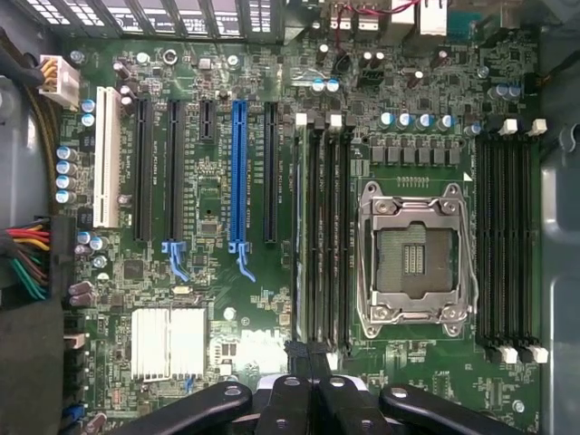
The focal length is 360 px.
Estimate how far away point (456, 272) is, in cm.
23.8
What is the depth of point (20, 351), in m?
0.17
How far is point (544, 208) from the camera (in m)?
0.24
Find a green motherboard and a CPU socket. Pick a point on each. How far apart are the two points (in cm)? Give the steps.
Green motherboard: pixel (250, 317), depth ≈ 23.2 cm
CPU socket: pixel (415, 276), depth ≈ 23.6 cm
Gap in the image plane ≈ 11.2 cm
Depth gap = 23.6 - 23.2 = 0.4 cm
Straight-line distance = √(gap in the image plane² + depth gap²) = √(11.2² + 0.4²) = 11.2 cm
